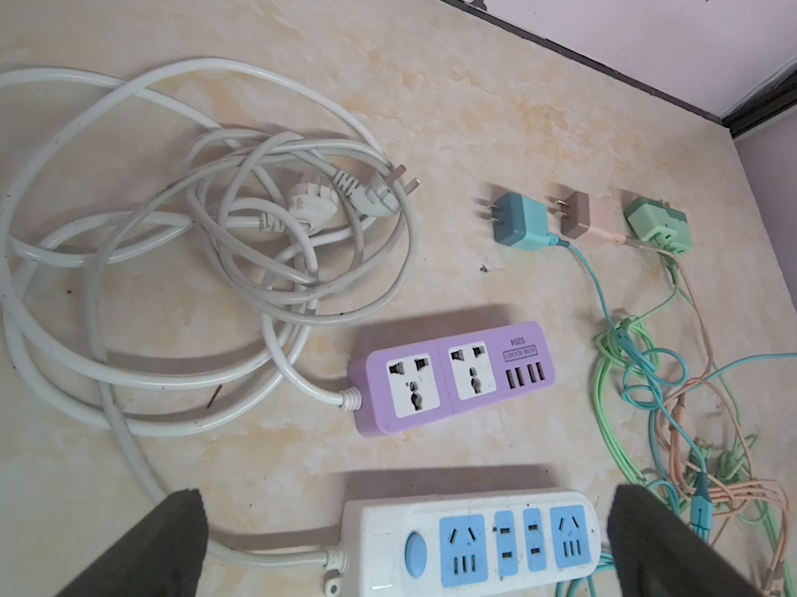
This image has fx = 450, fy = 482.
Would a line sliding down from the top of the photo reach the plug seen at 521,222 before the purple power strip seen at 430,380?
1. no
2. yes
2
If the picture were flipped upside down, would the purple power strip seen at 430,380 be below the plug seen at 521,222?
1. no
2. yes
1
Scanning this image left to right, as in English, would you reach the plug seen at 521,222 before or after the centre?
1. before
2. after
2
